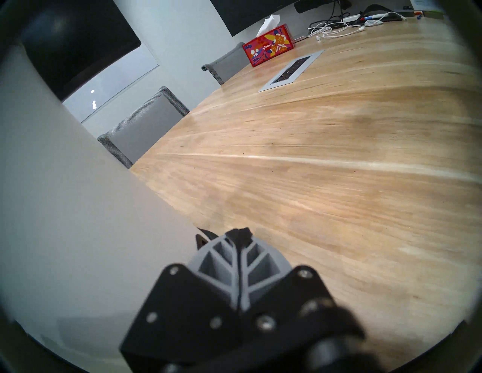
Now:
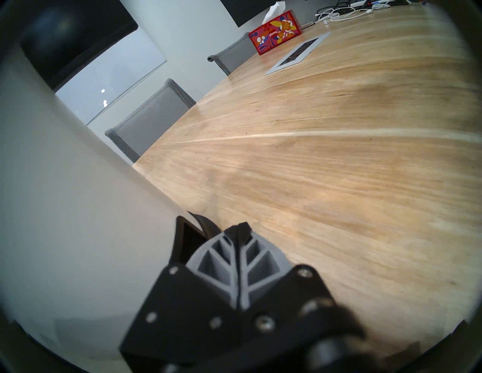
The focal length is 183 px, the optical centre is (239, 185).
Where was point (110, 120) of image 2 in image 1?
[101, 124]
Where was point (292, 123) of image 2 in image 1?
[286, 148]
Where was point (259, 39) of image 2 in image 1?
[253, 51]
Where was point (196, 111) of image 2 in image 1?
[191, 122]
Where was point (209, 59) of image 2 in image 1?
[203, 68]
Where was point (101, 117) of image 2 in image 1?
[92, 119]
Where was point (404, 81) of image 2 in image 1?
[389, 114]
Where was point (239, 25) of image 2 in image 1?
[233, 34]
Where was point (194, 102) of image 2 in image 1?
[188, 111]
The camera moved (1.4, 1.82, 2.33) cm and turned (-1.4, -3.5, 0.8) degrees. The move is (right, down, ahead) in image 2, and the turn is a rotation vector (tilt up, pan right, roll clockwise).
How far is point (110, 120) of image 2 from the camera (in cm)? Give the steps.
In image 1: (101, 124)
Lens distortion: too large to triangulate
Estimated depth ≈ 203.5 cm
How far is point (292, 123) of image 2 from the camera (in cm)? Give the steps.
In image 1: (286, 148)
Lens distortion: small
Without the rotation = (286, 148) rotated by (1.4, 3.5, -0.8) degrees = (298, 142)
Parallax in y = 142 − 123 = 19 px
Pixels from centre = 142 − 185 = -43 px
Depth = (focal length × move down − pixels from centre × move ahead) / parallax = (183 × 1.82 − (-43) × 2.33) / 19 = (333.06 − (-100.19)) / 19 = 433.25 / 19 = 22.8 cm
